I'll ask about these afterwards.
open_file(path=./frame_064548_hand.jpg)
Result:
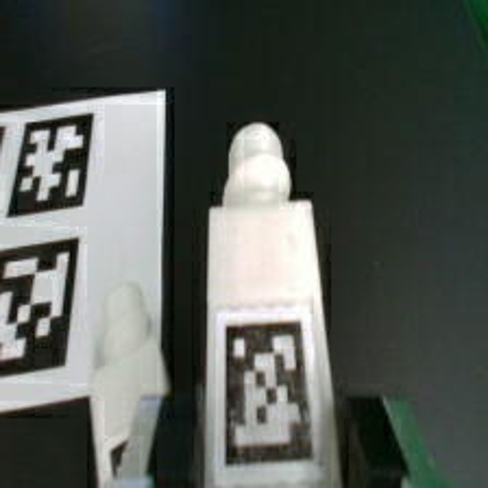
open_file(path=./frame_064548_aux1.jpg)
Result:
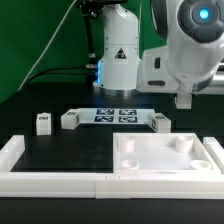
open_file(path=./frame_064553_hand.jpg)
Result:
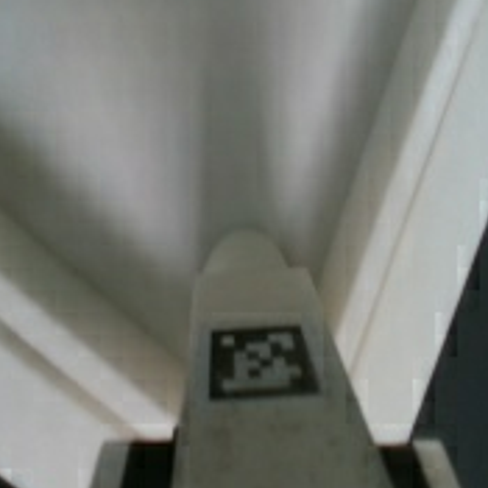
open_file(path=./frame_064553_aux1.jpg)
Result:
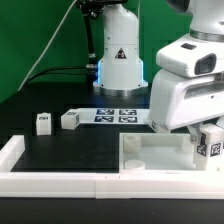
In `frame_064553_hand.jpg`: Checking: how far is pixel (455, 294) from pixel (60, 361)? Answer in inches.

That's roughly 4.3 in.

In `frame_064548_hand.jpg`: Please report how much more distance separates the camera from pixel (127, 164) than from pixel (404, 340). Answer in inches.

Approximately 1.7 in.

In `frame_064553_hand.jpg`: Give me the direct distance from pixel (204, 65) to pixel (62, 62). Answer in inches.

Just about 1.7 in.

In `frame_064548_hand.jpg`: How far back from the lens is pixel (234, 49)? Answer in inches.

It's 10.8 in away.

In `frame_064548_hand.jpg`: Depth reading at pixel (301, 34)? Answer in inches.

It's roughly 11.1 in from the lens.

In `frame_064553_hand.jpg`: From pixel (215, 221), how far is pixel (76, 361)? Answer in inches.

Estimated: 1.9 in.

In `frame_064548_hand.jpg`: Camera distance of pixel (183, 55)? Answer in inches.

Approximately 10.7 in.

